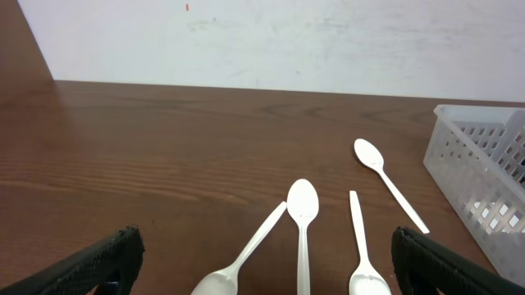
Sharing only one half of the picture, left or right, which half would mostly leave out the white spoon at (369, 155)?
[A] left
[B] right
[A]
Within the frame, could more equal-width items be lined up side by side to the left of the grey container at (474, 156) than to its right?
[A] no
[B] yes
[B]
